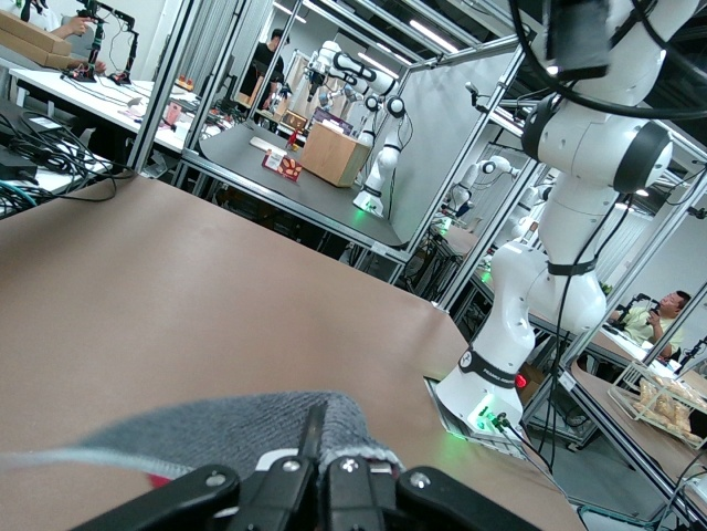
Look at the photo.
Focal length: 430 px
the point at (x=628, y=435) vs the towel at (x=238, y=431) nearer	the towel at (x=238, y=431)
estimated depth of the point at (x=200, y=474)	11 cm
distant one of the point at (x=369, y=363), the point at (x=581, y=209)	the point at (x=369, y=363)
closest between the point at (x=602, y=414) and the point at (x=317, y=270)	the point at (x=317, y=270)
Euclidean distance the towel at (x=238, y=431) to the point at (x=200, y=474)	8 cm
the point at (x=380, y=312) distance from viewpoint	134 cm
